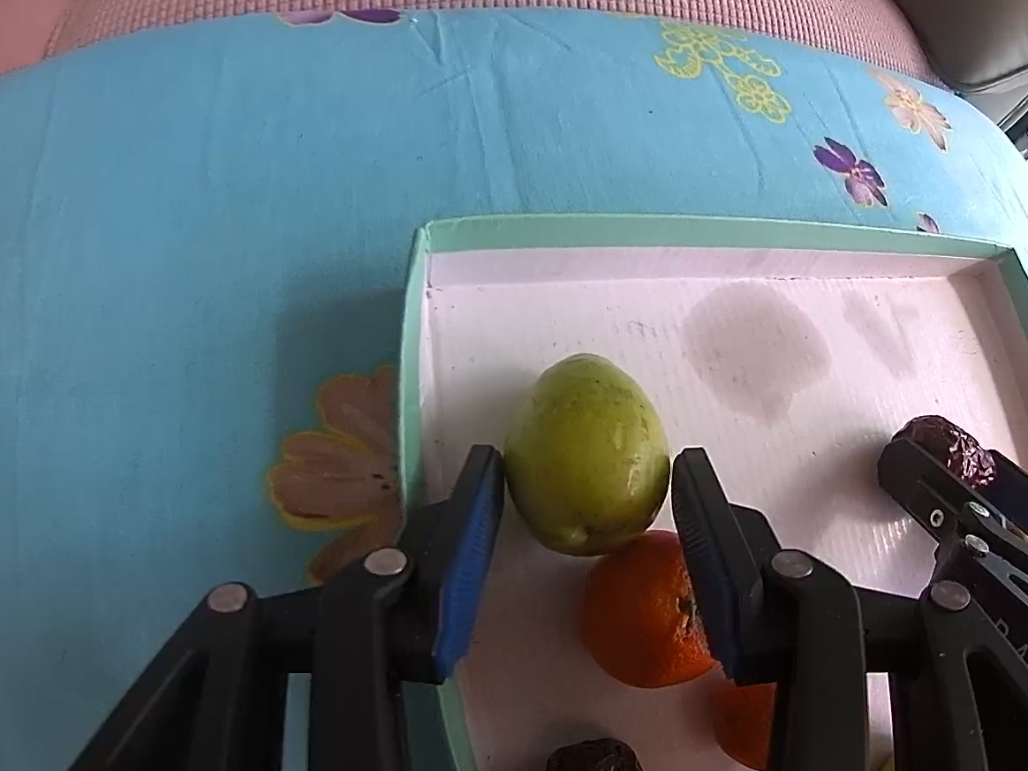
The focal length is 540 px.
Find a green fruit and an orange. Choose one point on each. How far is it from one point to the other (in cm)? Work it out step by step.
Green fruit: at (584, 451), depth ~ 10.5 cm
Orange: at (638, 623), depth ~ 10.3 cm
Gap across the image ~ 4.1 cm
Depth gap = 10.5 - 10.3 = 0.2 cm
Straight-line distance = sqrt(gap across the image**2 + depth gap**2) = sqrt(4.1**2 + 0.2**2) = 4.1 cm
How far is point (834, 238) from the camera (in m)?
0.184
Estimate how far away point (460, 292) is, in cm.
15.9
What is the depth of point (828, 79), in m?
0.289
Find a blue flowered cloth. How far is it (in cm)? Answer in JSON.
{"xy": [138, 256], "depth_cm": 13.4}
